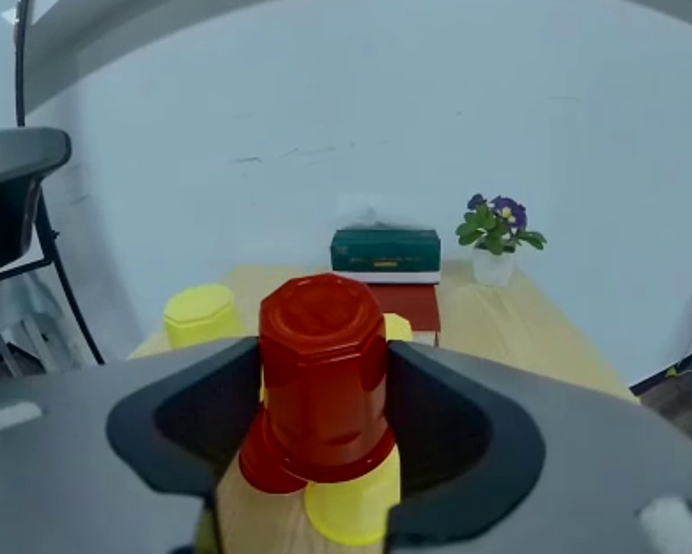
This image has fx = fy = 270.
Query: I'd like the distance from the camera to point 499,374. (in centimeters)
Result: About 7.4cm.
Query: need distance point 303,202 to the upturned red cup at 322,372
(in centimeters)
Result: About 49.5cm.
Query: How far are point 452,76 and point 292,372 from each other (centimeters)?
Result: About 56.3cm.
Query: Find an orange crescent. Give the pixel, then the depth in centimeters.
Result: No orange crescent in view.
